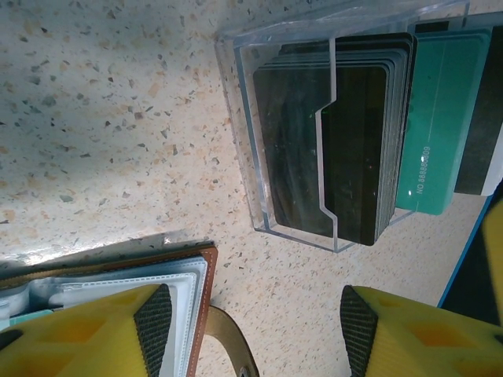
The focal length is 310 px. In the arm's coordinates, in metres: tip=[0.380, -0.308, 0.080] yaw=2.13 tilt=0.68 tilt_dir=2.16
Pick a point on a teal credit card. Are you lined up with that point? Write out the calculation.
Teal credit card: pixel (451, 56)
Where the gripper would land if lowered straight down: (165, 213)
Error right in the image ≈ 0.102 m
Error up in the image ≈ 0.065 m
Image right, in the arm's axes = (cos(yaw), sin(yaw)) = (cos(2.13), sin(2.13)) = (-0.531, 0.848)
Image up, in the arm's axes = (-sin(yaw), cos(yaw)) = (-0.848, -0.531)
Move = error right × image right + error up × image up = 0.102 × (-0.531, 0.848) + 0.065 × (-0.848, -0.531) = (-0.109, 0.052) m
New position = tip + move = (0.380, -0.308) + (-0.109, 0.052) = (0.271, -0.256) m
Distance to move = √((-0.109)² + 0.052²) = 0.121 m
Lined up (within 0.02 m)? 0.121 ≥ 0.02, so no
